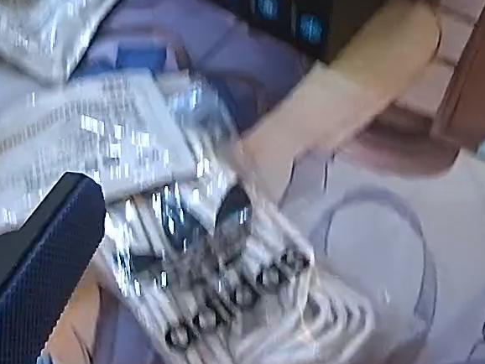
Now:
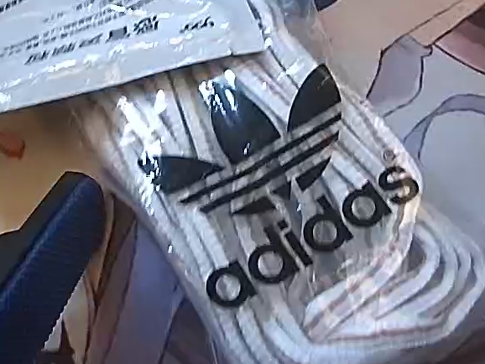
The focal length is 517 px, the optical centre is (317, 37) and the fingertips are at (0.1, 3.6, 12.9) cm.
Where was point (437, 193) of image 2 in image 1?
[342, 266]
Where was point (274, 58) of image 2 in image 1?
[204, 178]
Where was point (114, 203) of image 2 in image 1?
[99, 288]
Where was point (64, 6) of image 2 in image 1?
[48, 143]
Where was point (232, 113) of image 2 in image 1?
[176, 218]
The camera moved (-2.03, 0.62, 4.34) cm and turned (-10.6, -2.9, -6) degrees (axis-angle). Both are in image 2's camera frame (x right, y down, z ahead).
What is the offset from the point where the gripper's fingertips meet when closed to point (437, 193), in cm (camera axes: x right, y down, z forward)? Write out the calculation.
In image 1: (342, 266)
Lens distortion: noticeable, but triangulation still works here
Corrected for the turn = (342, 266) rotated by (10.6, 2.9, 6) degrees = (348, 162)
Parallax in x = 348 - 437 = -89 px
Pixels from centre = 348 - 317 = 31 px
Depth = (focal length * move right - pixels from centre * move ahead) / parallax = (517 * (-2.03) - 31 * 4.34) / (-89) = (-1049.51 - 134.54) / (-89) = -1184.05 / (-89) = 13.3 cm
Right of the camera ~ 3.2 cm
Down from the camera ~ 4.2 cm
Offset = (right, down, depth) - fingertips = (3.2, 4.2, 13.3) - (0.1, 3.6, 12.9) = (3.1, 0.6, 0.4) cm
Between the fingers? maybe
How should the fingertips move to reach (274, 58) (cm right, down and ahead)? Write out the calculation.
In image 1: (204, 178)
Lens distortion: too large to triangulate
Depth by eye ~ 11.5 cm
Right of the camera = (x - centre x) * depth / focal length = (274 - 317) * 11.5 / 517 = -1.0 cm
Down from the camera = (y - centre y) * depth / focal length = (58 - 37) * 11.5 / 517 = 0.5 cm
Offset = (right, down, depth) - fingertips = (-1.0, 0.5, 11.5) - (0.1, 3.6, 12.9) = (-1.1, -3.1, -1.4) cm
Between the fingers? no
